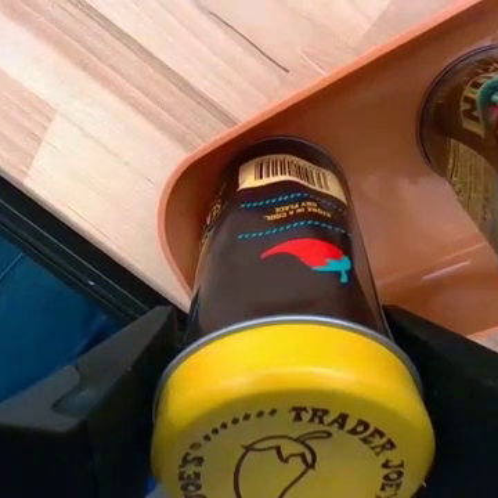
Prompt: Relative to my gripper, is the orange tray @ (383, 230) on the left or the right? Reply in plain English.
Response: Right, judging by the image.

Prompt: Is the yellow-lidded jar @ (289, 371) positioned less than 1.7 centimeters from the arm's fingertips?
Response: No

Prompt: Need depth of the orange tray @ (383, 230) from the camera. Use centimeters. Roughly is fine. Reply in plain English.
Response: The orange tray @ (383, 230) sits about 19 centimeters away.

